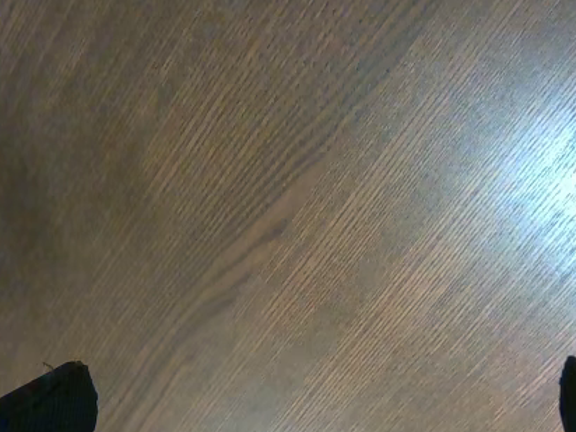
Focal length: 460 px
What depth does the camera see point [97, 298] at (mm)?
About 265 mm
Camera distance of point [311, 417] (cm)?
About 27.9 cm
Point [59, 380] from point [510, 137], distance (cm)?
About 23.6 cm
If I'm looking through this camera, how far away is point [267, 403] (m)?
About 0.278 m
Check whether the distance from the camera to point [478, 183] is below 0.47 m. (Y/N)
Y
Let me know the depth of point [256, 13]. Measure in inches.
About 9.0 in
